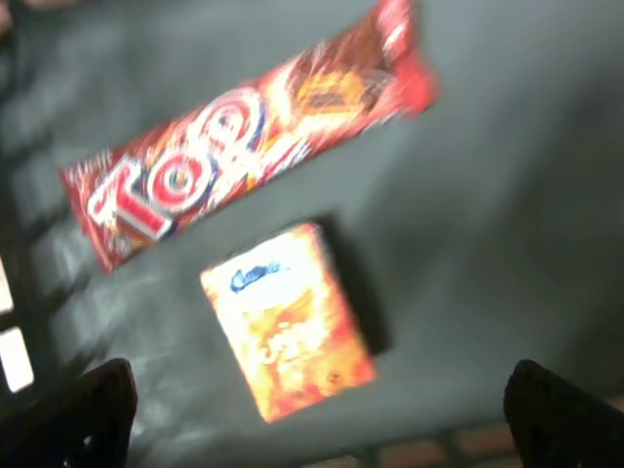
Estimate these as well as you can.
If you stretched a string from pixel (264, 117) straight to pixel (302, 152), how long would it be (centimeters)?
2.2 cm

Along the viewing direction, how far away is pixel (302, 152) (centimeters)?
19.0 cm

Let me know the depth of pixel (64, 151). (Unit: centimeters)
20.5 cm

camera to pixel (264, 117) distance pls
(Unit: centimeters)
18.4 cm

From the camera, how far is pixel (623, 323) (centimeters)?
20.0 cm

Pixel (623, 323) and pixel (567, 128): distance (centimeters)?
9.8 cm

